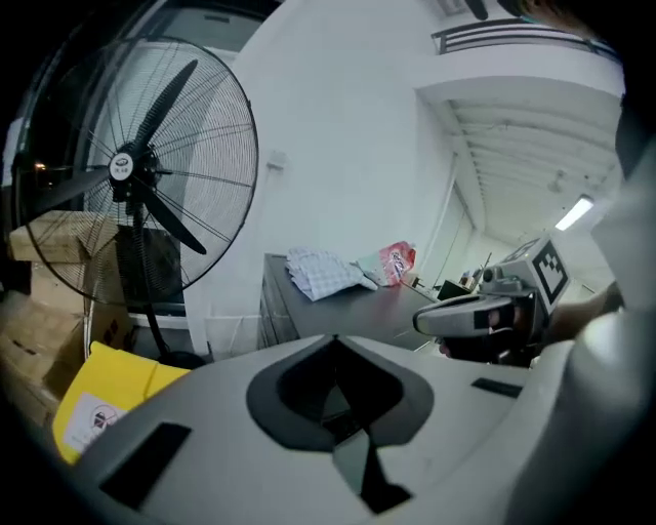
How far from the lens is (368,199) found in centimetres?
100.7

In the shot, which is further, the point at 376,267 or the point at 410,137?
the point at 410,137

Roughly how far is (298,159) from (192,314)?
1.014 m

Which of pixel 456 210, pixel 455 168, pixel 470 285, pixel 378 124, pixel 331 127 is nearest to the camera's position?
pixel 331 127

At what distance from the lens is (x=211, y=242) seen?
0.442 m

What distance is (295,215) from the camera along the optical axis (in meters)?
0.800

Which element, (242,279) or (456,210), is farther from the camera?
(456,210)

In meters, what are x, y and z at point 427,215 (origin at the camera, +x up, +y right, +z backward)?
(0.519, 1.113, -1.558)

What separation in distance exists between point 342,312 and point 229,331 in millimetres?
635

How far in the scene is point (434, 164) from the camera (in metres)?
1.297

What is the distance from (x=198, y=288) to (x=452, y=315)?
96.8 centimetres

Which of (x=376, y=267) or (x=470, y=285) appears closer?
(x=376, y=267)

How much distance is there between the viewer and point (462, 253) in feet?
12.114

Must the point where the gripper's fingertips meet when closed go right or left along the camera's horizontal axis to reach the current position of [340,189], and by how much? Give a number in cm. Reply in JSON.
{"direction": "right", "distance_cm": 5.4}

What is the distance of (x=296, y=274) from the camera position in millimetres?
416

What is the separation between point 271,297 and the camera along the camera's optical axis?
408mm

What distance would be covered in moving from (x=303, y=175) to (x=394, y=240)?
967mm

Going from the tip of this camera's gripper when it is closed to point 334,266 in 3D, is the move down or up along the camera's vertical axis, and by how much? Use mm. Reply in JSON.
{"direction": "up", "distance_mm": 39}

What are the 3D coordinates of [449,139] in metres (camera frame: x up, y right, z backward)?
(1.483, 1.451, -1.308)

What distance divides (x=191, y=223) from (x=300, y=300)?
1.445 feet

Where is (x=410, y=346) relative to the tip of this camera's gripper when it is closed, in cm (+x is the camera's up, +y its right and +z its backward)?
(-12.3, 15.8, -16.7)

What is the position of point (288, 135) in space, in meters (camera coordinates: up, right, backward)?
(0.605, -0.202, -0.611)

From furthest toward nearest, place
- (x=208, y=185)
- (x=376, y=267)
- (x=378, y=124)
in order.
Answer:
(x=378, y=124), (x=376, y=267), (x=208, y=185)

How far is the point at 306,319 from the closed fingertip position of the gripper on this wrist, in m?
0.191

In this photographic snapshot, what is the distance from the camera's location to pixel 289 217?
2.581 ft

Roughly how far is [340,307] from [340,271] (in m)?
0.104

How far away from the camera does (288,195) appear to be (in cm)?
73.7
